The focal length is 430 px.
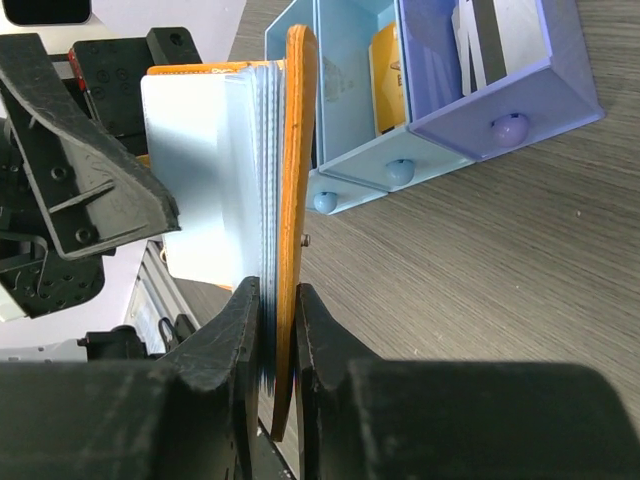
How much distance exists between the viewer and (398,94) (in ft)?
1.08

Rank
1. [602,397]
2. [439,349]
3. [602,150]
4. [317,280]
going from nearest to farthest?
1. [602,397]
2. [602,150]
3. [439,349]
4. [317,280]

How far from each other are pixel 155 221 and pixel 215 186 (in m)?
0.03

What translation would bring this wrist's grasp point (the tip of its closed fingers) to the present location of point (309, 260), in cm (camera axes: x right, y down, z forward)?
(0.4, 0.2, 26.5)

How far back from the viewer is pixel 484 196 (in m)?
0.29

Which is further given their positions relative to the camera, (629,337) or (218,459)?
(629,337)

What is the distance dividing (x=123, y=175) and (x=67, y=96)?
0.06 m

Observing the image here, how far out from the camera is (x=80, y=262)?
0.30 m

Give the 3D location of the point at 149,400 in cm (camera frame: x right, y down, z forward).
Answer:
(-1.4, 1.3, 3.5)

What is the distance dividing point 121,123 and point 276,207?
0.13 m

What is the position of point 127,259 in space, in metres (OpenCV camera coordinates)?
(-0.347, 0.035, 0.753)

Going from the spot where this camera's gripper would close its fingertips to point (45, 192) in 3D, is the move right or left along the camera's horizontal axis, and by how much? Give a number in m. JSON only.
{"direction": "left", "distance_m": 0.103}

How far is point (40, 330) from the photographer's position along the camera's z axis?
0.70 meters

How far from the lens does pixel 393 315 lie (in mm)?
332

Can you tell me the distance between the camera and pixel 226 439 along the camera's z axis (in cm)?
5.9

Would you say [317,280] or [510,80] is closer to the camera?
[510,80]

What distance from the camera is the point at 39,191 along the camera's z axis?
0.17m

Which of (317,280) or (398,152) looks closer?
(398,152)

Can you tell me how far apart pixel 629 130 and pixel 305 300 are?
0.21m

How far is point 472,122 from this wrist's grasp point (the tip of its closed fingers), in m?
0.16

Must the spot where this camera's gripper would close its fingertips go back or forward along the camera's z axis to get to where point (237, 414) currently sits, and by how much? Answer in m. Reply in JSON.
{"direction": "back", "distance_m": 0.077}

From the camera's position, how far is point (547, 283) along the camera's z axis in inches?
10.05

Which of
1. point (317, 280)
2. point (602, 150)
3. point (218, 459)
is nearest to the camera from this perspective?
point (218, 459)

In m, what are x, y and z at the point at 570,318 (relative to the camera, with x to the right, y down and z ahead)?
(0.136, 0.043, 0.244)

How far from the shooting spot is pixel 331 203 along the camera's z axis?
348 millimetres

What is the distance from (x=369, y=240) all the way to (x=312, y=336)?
27.0cm

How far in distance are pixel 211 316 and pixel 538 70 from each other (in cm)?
45.3
